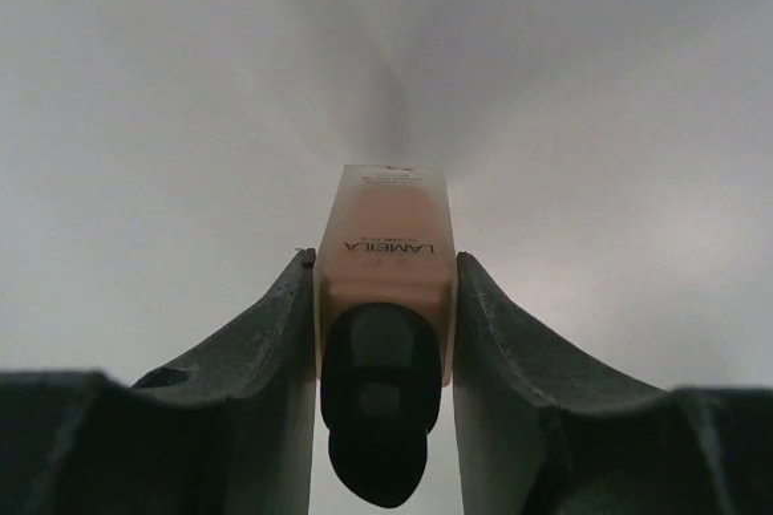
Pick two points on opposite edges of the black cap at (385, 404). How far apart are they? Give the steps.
True span: about 2.3 cm
Opposite edges: (322, 400), (438, 409)
Span in the image = sqrt((438 - 322)^2 + (409 - 400)^2) = 116 px
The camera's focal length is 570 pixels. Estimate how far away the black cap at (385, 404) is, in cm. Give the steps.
Depth = focal length * true span / span in the image = 570 * 2.3 / 116 = 11.3 cm
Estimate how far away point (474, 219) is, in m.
0.20
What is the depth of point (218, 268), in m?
0.24
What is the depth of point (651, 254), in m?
0.19
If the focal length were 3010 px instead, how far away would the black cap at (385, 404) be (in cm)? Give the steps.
Depth = focal length * true span / span in the image = 3010 * 2.3 / 116 = 59.7 cm
